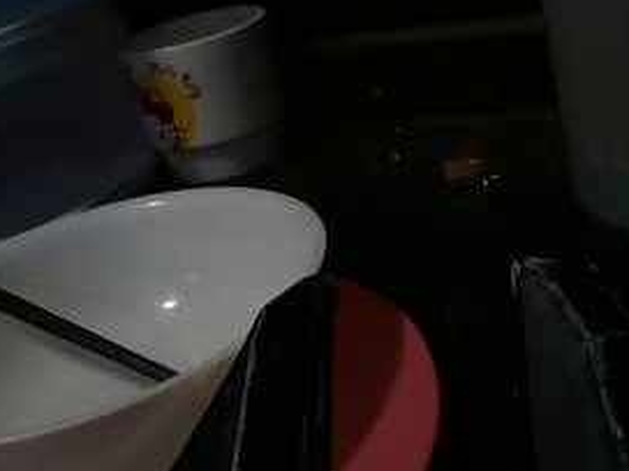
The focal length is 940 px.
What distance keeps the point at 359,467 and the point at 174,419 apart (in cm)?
5.1

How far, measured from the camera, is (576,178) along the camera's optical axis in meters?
0.380

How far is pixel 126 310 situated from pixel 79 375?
33 mm

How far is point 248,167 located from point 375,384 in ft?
0.824

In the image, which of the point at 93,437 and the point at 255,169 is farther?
the point at 255,169

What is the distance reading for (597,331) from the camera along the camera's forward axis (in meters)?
0.085

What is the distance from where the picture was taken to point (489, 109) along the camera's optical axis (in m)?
0.499

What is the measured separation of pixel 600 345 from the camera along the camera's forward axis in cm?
8.3

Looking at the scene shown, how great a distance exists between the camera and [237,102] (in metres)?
0.495

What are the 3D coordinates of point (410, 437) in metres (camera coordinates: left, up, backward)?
(-0.026, -0.054, -0.252)

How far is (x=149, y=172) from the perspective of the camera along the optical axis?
0.522m

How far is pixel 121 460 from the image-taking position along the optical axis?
24.6 cm

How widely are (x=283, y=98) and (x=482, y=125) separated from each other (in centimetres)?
11.3

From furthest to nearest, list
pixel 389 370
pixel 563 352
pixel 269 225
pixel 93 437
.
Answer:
pixel 269 225 → pixel 389 370 → pixel 93 437 → pixel 563 352

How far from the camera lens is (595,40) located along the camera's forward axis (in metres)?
0.326

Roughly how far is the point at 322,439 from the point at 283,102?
0.453 meters

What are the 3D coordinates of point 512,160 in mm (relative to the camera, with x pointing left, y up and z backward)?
(-97, 38, -449)

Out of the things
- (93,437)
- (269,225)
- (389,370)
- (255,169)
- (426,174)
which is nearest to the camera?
(93,437)

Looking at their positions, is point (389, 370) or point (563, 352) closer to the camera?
point (563, 352)

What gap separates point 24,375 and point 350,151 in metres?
0.238

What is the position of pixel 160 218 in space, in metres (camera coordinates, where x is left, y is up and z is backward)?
(0.060, 0.008, -0.364)

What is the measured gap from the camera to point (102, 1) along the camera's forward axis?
495mm
